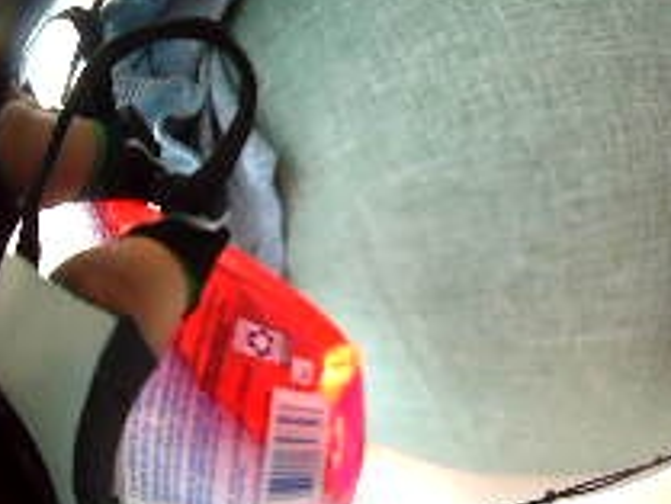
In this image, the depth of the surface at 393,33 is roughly 75 mm.
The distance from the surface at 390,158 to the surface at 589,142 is 75 mm.
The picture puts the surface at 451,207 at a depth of 91 mm.
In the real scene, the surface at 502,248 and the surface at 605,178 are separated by 47 mm, point to point.
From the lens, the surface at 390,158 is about 100 mm away.
